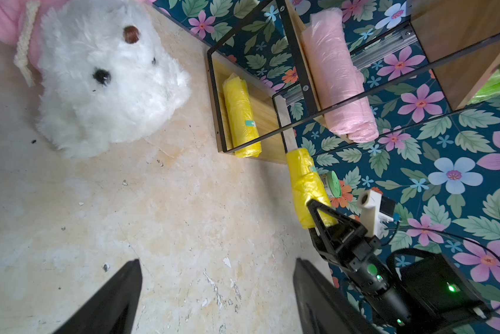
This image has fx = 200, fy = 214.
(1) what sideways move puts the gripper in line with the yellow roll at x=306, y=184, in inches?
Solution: Right: 5.8 in
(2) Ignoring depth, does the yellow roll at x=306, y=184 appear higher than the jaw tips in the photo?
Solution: Yes
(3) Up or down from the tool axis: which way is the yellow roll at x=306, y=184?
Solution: Down
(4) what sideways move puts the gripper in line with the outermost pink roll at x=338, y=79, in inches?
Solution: Right: 6.1 in
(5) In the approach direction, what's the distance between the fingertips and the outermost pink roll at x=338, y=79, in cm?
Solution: 21.7 cm
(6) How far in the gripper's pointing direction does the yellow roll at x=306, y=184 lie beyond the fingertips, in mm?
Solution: 224 mm
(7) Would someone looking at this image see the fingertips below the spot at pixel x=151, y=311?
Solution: No
